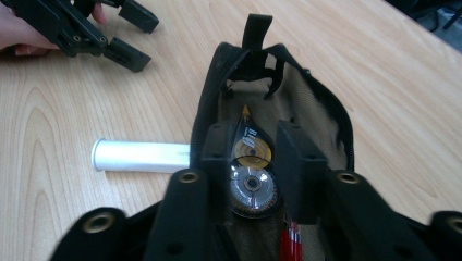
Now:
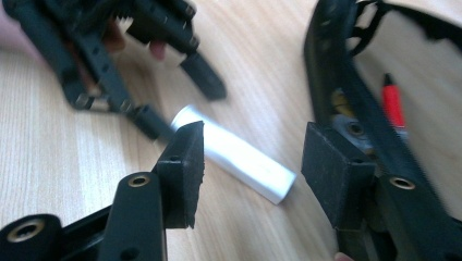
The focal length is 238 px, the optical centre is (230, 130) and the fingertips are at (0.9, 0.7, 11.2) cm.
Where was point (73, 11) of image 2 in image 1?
out of view
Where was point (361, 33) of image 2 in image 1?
[272, 72]
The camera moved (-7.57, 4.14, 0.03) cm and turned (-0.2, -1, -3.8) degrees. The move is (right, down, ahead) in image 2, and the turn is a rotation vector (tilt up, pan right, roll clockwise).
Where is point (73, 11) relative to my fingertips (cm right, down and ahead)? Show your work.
Same point in image 1: out of view, so can't triangulate
Estimated depth ≈ 12.7 cm
Right of the camera = (x − centre x) × depth / focal length = (73 − 230) × 12.7 / 238 = -8.4 cm
Down from the camera = (y − centre y) × depth / focal length = (11 − 130) × 12.7 / 238 = -6.3 cm
From the fingertips = (right, down, depth) − fingertips = (-8.4, -6.3, 12.7) − (0.9, 0.7, 11.2) = (-9.3, -7.0, 1.5) cm
If I closed now, would that point be between the fingertips? no
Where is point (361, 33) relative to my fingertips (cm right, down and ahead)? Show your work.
Same point in image 1: (272, 72)
Lens distortion: small
Without the rotation = (272, 72) rotated by (0.2, 1, 3.8) degrees = (280, 74)
Disparity in x = 280 − 361 = -81 px
Pixels from centre = 280 − 230 = 50 px
Depth = (focal length × move right − pixels from centre × move ahead) / disparity = (238 × (-7.57) − 50 × 0.03) / (-81) = (-1801.66 − 1.5) / (-81) = -1803.16 / (-81) = 22.3 cm
Right of the camera ≈ 12.4 cm
Down from the camera ≈ -9.2 cm
From the fingertips = (right, down, depth) − fingertips = (12.4, -9.2, 22.3) − (0.9, 0.7, 11.2) = (11.5, -9.9, 11.1) cm
If I closed now, would that point be between the fingertips? no
